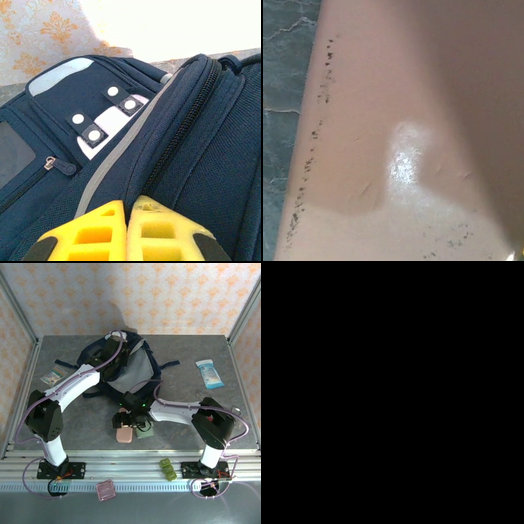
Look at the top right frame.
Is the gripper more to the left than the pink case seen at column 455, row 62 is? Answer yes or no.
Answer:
yes
